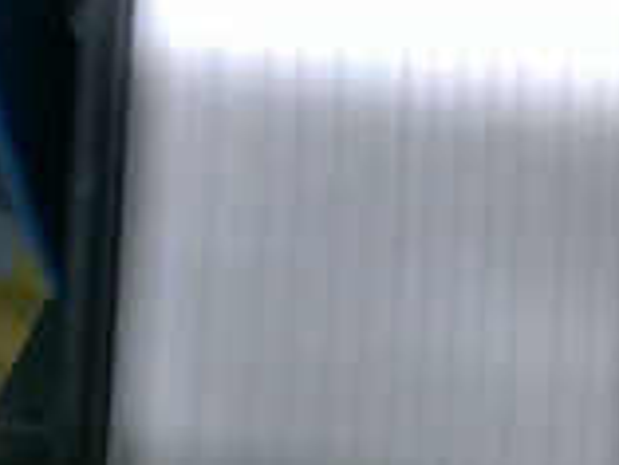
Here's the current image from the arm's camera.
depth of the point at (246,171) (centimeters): 6
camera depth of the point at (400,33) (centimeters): 6
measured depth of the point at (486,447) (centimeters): 6
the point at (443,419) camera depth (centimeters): 6
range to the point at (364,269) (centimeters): 6
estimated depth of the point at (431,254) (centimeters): 6
